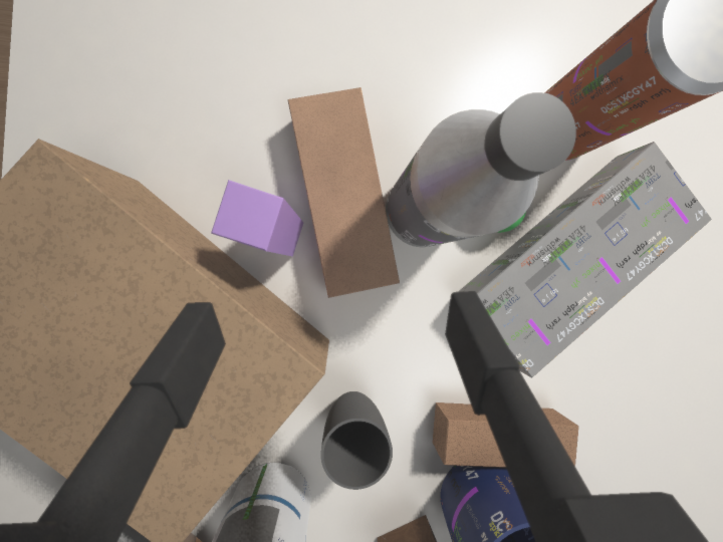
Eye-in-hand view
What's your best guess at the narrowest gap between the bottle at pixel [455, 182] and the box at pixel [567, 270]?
0.044m

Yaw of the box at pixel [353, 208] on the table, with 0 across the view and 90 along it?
79°

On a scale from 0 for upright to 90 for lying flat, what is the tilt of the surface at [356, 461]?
3°

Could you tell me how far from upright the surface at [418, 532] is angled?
0°

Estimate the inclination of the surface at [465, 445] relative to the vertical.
90°

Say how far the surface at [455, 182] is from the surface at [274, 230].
0.101m

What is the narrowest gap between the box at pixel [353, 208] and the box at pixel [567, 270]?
0.057m

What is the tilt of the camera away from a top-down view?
4°

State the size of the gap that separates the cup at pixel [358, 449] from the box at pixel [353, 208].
0.084m

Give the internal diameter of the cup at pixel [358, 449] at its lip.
0.047m

